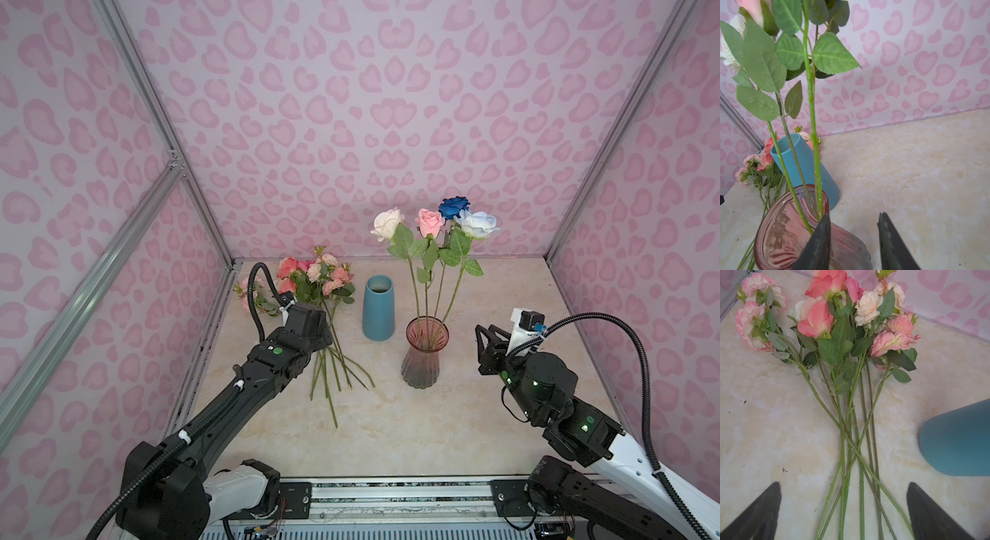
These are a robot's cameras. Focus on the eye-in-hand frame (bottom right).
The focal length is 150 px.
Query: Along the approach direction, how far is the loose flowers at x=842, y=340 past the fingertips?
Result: Roughly 22.5 centimetres ahead of the tips.
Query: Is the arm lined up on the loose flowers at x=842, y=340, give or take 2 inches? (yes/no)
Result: no
